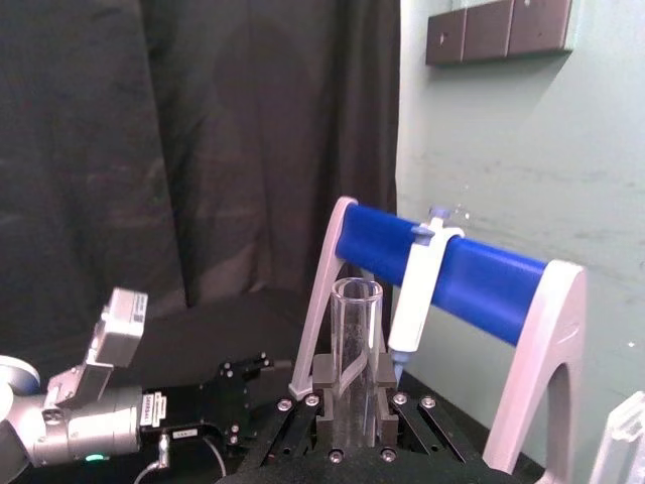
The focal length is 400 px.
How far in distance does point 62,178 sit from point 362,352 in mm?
651

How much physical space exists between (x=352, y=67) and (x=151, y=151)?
0.416m

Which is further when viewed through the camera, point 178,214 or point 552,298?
point 178,214

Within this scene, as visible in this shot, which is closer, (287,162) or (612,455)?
(612,455)

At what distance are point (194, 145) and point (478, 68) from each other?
536mm

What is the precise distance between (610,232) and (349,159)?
1.592 ft

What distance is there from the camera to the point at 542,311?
287mm

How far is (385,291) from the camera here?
39.55 inches

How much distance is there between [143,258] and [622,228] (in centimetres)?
78.8

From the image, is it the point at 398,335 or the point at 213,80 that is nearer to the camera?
the point at 398,335

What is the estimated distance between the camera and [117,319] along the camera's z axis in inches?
10.53

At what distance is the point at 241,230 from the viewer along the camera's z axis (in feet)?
2.670

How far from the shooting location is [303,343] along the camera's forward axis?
21.88 inches

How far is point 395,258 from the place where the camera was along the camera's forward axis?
0.427 m

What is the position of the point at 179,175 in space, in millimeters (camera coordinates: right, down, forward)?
(-257, -121, 717)

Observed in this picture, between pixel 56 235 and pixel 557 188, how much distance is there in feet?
2.704

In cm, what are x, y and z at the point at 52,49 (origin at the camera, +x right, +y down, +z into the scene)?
(-38.1, -27.3, 55.6)

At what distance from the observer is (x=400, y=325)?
1.226 feet

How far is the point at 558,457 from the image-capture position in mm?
390

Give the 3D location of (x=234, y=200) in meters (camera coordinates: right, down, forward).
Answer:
(-0.173, -0.084, 0.786)

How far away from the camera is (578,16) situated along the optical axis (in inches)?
22.60

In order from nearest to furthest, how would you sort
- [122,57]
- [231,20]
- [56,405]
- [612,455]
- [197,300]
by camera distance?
[612,455] → [56,405] → [122,57] → [231,20] → [197,300]

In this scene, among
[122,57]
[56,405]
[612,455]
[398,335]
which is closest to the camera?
[612,455]
